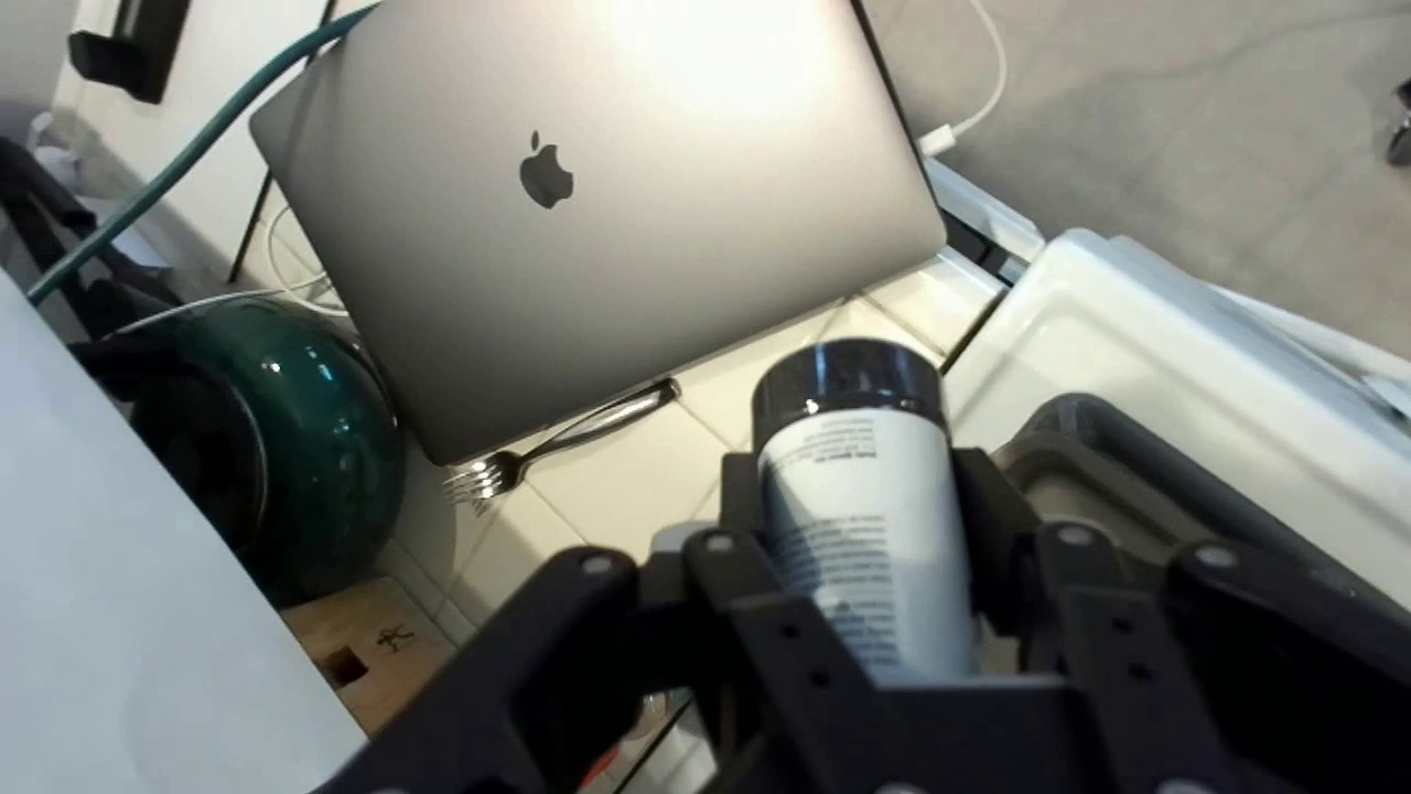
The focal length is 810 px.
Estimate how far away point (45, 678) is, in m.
0.294
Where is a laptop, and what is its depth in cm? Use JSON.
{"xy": [617, 221], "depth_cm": 43.4}
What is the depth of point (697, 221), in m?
0.419
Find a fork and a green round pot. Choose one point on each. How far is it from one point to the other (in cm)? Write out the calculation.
Fork: pixel (574, 437), depth ~ 49.9 cm
Green round pot: pixel (298, 431), depth ~ 51.1 cm
Gap across the image ~ 17.6 cm
Depth gap = 51.1 - 49.9 = 1.2 cm
Distance = sqrt(gap across the image**2 + depth gap**2) = sqrt(17.6**2 + 1.2**2) = 17.6 cm
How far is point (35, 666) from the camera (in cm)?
29.5
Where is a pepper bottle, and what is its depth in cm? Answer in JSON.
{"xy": [872, 540], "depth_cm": 13.6}
